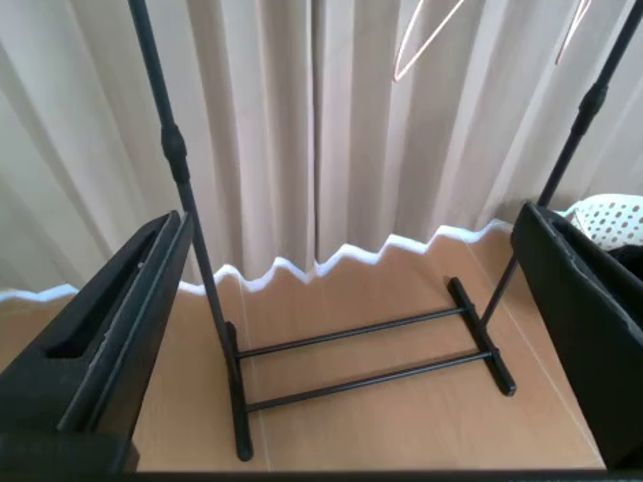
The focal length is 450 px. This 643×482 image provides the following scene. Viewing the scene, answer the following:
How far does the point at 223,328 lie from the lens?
1.006 metres

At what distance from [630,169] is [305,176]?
122.6 cm

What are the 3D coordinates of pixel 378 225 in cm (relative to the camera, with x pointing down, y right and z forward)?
(-5.0, 18.4, 143.7)

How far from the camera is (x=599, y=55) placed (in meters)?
1.166

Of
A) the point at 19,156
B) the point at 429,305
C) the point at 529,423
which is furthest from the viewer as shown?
the point at 429,305

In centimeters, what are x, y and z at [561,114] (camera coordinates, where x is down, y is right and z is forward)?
(-37.4, 70.7, 130.5)

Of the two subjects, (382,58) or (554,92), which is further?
(554,92)

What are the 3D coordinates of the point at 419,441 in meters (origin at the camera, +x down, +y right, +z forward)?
(0.521, 0.255, 1.153)

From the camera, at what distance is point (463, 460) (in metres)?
1.123

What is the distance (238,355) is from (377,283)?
51.4 cm

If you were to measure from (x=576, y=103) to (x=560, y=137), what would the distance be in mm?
119

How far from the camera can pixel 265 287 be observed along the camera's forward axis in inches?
58.36

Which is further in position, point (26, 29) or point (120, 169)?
point (120, 169)

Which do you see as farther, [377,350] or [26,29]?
[377,350]

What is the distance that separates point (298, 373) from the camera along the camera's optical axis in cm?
127.5

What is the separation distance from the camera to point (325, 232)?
1389 mm

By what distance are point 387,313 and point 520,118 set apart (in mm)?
697

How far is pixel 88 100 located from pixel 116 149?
0.439 ft

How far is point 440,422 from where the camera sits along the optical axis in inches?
46.68

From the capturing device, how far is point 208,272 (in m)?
0.867

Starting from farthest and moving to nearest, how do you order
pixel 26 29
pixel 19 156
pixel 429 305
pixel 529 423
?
pixel 429 305, pixel 529 423, pixel 19 156, pixel 26 29

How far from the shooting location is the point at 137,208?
1175mm

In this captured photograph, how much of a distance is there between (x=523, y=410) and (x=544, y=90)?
2.900 feet
